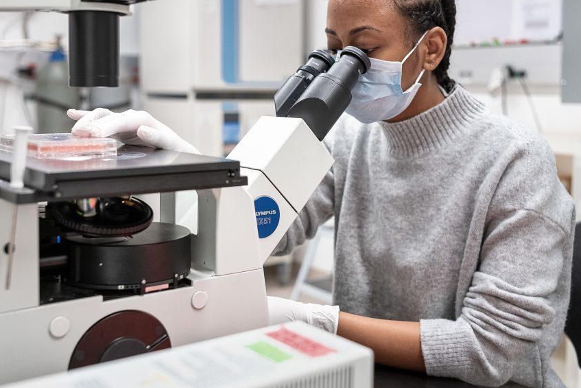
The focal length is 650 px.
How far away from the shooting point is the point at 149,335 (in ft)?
2.23

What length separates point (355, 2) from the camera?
1064 mm

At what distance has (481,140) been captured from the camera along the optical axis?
3.72 feet

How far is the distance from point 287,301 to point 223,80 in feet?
7.62

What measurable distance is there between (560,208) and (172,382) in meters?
0.74

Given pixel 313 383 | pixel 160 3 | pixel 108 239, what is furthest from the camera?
pixel 160 3

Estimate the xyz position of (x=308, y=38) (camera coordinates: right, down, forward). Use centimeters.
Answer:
(10, -83, 346)

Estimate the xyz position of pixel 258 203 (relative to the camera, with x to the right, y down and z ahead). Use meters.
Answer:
(-0.04, 0.01, 0.80)

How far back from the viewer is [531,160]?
1055mm

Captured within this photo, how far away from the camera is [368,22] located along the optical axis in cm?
106

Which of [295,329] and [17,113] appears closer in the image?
[295,329]

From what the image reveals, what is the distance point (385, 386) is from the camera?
0.87 metres

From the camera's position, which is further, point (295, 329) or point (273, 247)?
point (273, 247)

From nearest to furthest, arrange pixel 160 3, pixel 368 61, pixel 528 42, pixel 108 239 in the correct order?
pixel 108 239 → pixel 368 61 → pixel 528 42 → pixel 160 3

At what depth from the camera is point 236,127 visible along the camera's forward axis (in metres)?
3.12

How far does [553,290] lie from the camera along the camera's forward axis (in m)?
0.99

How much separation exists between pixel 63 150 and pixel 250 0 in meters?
2.53

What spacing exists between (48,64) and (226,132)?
2.80 feet

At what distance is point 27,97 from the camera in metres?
3.12

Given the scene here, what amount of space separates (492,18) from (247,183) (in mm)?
2107

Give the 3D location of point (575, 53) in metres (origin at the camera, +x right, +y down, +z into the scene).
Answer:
(0.94, -0.46, 2.11)

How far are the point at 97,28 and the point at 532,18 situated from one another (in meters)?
2.10

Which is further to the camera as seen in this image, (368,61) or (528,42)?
(528,42)
